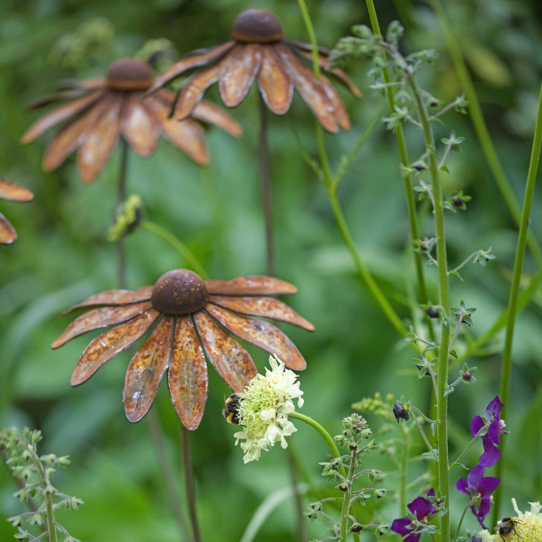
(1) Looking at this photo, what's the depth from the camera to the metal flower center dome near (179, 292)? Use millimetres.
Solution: Somewhere near 556 millimetres.
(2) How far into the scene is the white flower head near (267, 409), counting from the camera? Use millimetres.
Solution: It's 476 millimetres away.
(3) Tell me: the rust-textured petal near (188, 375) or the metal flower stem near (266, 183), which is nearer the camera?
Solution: I'd say the rust-textured petal.
